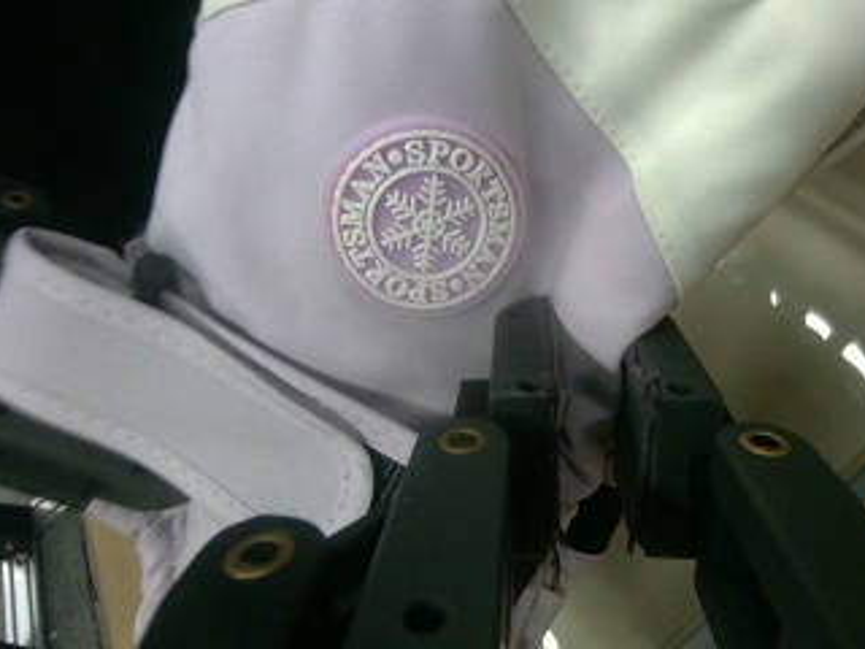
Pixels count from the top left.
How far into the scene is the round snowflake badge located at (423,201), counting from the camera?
8.7cm
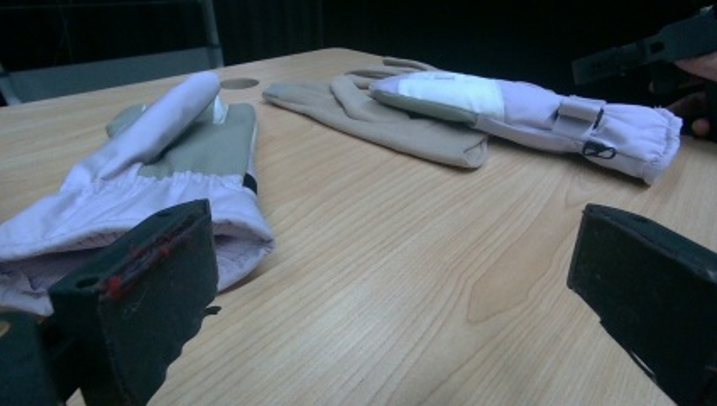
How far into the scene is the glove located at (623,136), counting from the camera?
25.8cm
